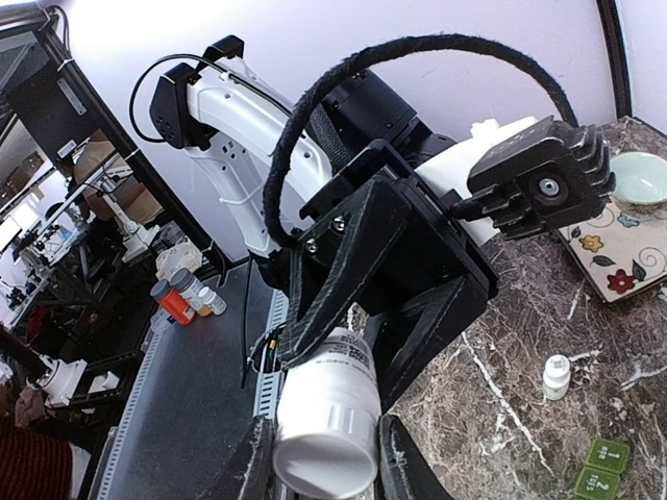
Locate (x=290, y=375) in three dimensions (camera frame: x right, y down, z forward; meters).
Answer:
(-0.011, 0.041, 0.113)

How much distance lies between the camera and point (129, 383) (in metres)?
0.70

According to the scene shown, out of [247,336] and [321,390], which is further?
[247,336]

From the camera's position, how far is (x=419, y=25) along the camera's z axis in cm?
52.5

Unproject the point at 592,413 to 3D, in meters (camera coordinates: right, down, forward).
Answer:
(0.273, 0.164, 0.266)

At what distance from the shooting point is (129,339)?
2.58m

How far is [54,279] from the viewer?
2712mm

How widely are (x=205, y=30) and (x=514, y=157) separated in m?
0.63

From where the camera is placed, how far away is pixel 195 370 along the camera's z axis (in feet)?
2.06

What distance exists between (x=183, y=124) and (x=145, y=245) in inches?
42.13

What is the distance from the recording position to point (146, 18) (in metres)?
0.51

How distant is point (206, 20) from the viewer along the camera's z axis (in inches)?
20.64

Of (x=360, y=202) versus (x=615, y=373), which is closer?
(x=360, y=202)

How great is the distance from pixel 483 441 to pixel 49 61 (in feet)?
3.29

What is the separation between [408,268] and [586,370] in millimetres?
303

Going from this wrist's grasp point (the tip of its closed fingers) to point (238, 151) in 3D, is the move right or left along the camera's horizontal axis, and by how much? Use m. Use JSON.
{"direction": "left", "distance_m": 0.105}

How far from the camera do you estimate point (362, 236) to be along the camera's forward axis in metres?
0.13

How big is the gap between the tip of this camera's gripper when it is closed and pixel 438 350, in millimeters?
65

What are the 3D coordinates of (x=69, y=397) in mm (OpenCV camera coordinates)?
(-697, 401, 751)

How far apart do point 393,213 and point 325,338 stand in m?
0.06

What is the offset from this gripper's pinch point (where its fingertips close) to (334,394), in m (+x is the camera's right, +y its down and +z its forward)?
(0.003, -0.012, 0.000)

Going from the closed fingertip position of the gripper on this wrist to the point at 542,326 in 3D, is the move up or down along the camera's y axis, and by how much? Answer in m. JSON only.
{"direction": "down", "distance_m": 0.039}

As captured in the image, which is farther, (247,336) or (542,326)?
(247,336)

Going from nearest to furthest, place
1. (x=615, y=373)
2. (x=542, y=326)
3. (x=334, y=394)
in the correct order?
(x=334, y=394)
(x=615, y=373)
(x=542, y=326)

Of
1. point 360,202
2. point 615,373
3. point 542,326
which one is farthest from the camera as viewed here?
point 542,326

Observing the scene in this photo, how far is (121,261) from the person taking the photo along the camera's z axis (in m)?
3.38

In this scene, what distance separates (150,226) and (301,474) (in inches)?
61.86
